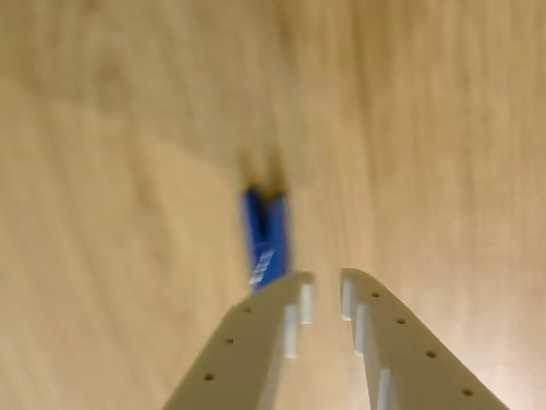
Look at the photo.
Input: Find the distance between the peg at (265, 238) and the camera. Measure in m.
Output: 0.184 m.
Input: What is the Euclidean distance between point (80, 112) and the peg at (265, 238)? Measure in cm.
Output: 8.3 cm.
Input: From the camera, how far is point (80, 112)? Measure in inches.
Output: 6.7 in.
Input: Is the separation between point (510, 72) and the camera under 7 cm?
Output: No.
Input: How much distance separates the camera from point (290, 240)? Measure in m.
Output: 0.185 m.
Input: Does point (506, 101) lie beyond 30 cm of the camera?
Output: No.
